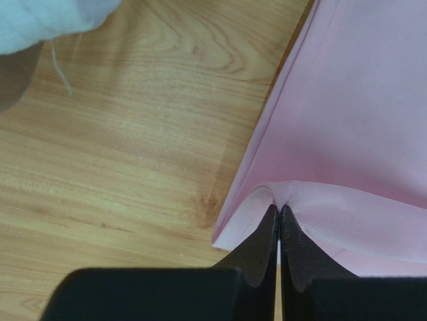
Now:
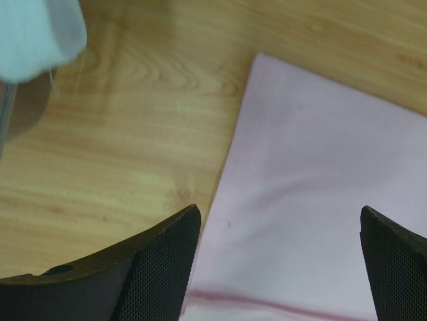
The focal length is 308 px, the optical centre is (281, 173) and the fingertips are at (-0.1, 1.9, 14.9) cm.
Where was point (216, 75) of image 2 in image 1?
[269, 56]
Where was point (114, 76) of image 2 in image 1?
[130, 42]
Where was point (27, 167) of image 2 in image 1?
[2, 155]
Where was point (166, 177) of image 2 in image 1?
[188, 180]
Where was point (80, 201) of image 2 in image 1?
[72, 202]
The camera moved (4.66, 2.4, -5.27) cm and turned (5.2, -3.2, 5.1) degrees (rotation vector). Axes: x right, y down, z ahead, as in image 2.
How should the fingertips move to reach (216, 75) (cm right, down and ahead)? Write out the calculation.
In image 1: (269, 56)
Lens distortion: small
With the camera's turn undone = (269, 56) rotated by (-5.2, 3.2, -5.1) degrees = (277, 88)
Shift in x = 277 - 216 = 61 px
Pixels from centre = 277 - 281 = -4 px
Depth = (focal length * move right - pixels from centre * move ahead) / shift = (308 * 4.66 - (-4) * (-5.27)) / 61 = (1435.28 - 21.08) / 61 = 1414.2 / 61 = 23.2 cm
Right of the camera = (x - centre x) * depth / focal length = (216 - 281) * 23.2 / 308 = -4.9 cm
Down from the camera = (y - centre y) * depth / focal length = (75 - 173) * 23.2 / 308 = -7.4 cm
From the fingertips = (right, down, depth) - fingertips = (-4.9, -7.4, 23.2) - (-0.1, 1.9, 14.9) = (-4.8, -9.3, 8.3) cm
Is that point where the fingertips would close? no
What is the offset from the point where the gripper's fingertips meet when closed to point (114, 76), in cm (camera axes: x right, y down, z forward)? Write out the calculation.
In image 1: (130, 42)
Lens distortion: small
With the camera's turn undone = (130, 42) rotated by (-5.2, 3.2, -5.1) degrees = (146, 89)
Shift in x = 146 - 114 = 32 px
Pixels from centre = 146 - 281 = -135 px
Depth = (focal length * move right - pixels from centre * move ahead) / shift = (308 * 4.66 - (-135) * (-5.27)) / 32 = (1435.28 - 711.45) / 32 = 723.83 / 32 = 22.6 cm
Right of the camera = (x - centre x) * depth / focal length = (114 - 281) * 22.6 / 308 = -12.3 cm
Down from the camera = (y - centre y) * depth / focal length = (76 - 173) * 22.6 / 308 = -7.1 cm
From the fingertips = (right, down, depth) - fingertips = (-12.3, -7.1, 22.6) - (-0.1, 1.9, 14.9) = (-12.2, -9.0, 7.7) cm
Is that point where the fingertips would close? no
